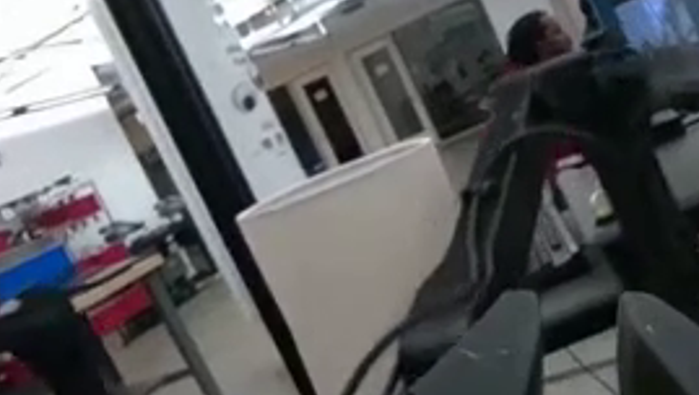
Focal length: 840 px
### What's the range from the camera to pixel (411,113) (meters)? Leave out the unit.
5.34

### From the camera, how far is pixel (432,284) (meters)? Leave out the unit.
0.52

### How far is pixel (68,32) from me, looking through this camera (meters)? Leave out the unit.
5.51

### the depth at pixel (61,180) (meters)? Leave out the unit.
5.47

